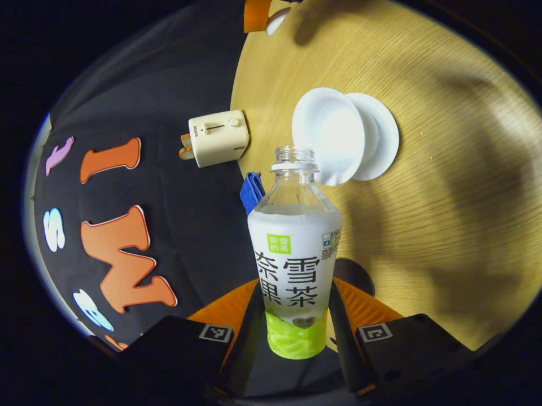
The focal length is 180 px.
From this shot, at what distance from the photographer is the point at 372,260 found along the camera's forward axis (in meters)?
0.167

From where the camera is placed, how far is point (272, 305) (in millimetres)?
97

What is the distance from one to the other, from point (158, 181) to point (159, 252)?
10.62 inches

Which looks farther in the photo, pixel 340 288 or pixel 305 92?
pixel 305 92

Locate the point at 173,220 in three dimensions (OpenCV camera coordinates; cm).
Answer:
(-30.6, 6.0, 50.4)

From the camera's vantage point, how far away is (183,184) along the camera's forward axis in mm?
557

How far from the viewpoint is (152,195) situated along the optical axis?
0.513 meters

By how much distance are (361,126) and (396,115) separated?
4.6 cm

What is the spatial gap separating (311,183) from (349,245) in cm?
14.3

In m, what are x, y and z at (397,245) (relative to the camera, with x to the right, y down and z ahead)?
(0.115, 0.045, 0.132)

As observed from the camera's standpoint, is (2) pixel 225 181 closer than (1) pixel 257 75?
No

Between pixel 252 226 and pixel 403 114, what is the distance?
133 mm

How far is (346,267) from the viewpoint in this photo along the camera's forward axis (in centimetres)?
21.1

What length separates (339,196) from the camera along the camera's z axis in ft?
0.641

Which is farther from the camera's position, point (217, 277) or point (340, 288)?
point (217, 277)

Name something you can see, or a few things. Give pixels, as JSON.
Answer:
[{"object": "clear plastic labelled water bottle", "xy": [294, 254]}]

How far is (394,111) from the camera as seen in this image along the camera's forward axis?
93 mm

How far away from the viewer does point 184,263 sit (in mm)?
467
